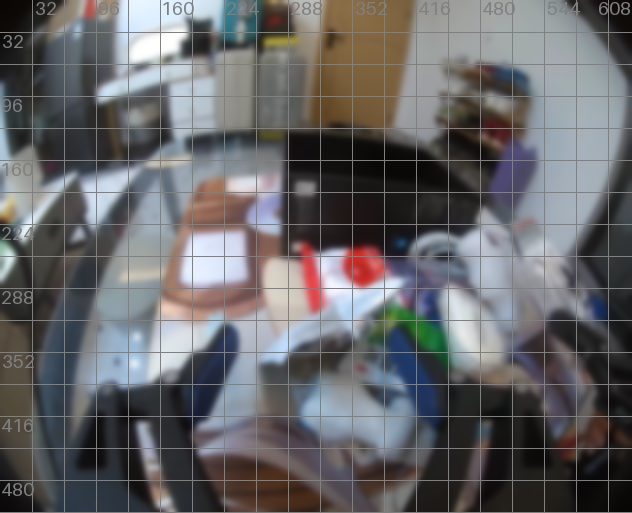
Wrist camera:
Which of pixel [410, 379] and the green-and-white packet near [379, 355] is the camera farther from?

The green-and-white packet near [379, 355]

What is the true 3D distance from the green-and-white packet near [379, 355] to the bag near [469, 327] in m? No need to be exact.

0.06 meters

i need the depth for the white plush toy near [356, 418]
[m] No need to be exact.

0.10 meters

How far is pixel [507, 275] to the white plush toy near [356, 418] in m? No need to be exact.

0.15 meters

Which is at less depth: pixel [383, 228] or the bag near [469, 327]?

The bag near [469, 327]

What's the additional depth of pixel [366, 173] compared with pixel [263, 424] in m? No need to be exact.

0.15 meters

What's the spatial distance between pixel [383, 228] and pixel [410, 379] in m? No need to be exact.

0.12 meters

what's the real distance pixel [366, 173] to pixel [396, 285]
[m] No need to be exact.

0.19 meters

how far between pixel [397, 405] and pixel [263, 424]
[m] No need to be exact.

0.07 meters

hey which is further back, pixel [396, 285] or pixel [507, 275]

Pixel [507, 275]

